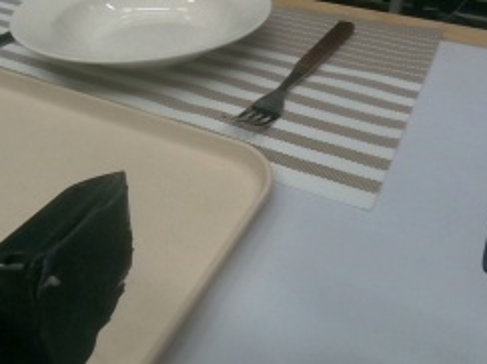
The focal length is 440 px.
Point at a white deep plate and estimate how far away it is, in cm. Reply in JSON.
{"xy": [135, 17], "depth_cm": 41.6}
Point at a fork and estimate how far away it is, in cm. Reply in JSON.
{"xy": [263, 113], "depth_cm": 30.4}
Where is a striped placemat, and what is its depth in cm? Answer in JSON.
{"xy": [327, 147], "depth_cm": 27.8}
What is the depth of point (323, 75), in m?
0.347
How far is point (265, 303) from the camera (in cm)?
19.3
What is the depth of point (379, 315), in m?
0.189
